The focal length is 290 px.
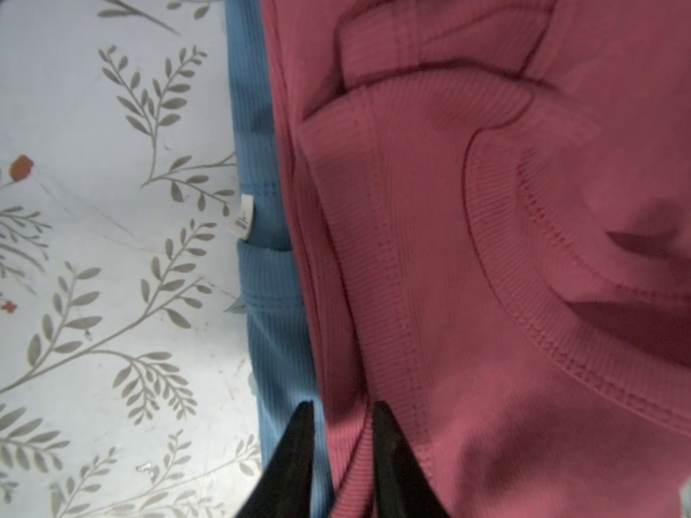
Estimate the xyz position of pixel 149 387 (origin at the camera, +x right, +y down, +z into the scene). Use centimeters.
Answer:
(-7.4, 4.5, 11.1)

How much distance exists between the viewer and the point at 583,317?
108 mm

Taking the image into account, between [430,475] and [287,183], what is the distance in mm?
106

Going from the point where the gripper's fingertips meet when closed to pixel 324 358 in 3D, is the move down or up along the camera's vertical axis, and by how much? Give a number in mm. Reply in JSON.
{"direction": "up", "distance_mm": 19}

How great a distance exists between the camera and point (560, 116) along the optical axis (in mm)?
87

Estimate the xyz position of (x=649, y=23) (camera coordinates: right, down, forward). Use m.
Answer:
(0.100, -0.072, 0.093)

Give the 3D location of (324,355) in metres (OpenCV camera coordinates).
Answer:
(-0.007, 0.029, 0.094)

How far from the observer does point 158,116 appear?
0.105m

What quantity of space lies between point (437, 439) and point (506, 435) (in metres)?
0.029

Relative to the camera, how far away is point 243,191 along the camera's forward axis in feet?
0.327

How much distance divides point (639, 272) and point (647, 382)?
0.112ft

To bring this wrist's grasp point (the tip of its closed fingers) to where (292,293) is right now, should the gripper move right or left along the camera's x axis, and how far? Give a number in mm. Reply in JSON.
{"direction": "left", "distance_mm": 19}

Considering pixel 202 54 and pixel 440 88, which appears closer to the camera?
pixel 440 88

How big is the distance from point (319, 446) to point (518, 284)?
0.290 ft

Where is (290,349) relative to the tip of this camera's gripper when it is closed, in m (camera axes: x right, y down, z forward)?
(-0.020, -0.020, 0.005)

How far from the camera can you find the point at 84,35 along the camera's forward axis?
9.8 cm

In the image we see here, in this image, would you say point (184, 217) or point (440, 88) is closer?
point (440, 88)

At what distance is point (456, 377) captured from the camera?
0.108m

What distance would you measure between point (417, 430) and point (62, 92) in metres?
0.162

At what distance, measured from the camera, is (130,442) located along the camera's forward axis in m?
0.111

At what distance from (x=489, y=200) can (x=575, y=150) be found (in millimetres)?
35

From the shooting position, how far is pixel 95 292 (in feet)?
0.344

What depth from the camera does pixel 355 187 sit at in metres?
0.086

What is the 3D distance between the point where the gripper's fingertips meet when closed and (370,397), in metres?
0.010
